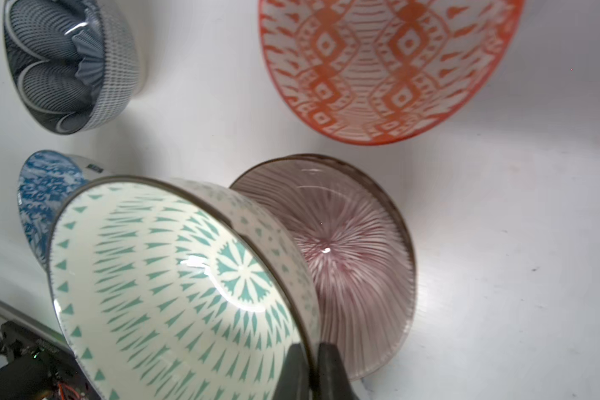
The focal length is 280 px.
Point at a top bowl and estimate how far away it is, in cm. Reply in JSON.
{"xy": [387, 27], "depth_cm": 16.8}
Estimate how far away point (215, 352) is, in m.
0.139
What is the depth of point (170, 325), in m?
0.139
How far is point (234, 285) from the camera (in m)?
0.146
